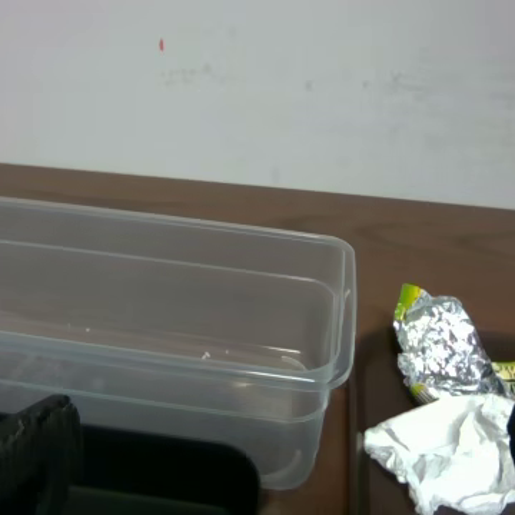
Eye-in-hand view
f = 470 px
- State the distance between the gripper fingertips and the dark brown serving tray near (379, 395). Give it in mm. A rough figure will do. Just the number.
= 239
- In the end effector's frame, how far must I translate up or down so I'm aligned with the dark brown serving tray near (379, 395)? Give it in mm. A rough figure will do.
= 152 down
